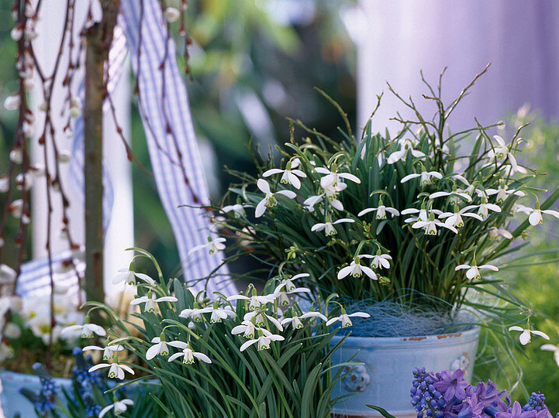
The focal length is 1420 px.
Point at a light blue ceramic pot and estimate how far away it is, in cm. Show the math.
Location: (396, 368)
Edge pixels: (336, 388), (478, 339)
Size in the image = √((478 − 336)² + (388 − 339)²) = 150 px
Physical size ≈ 11.5 cm
Depth = focal length × physical size ÷ size in the image = 1420 × 11.5 ÷ 150 = 108.9 cm
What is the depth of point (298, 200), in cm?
109.4
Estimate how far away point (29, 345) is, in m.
1.334
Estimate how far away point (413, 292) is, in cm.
109.1
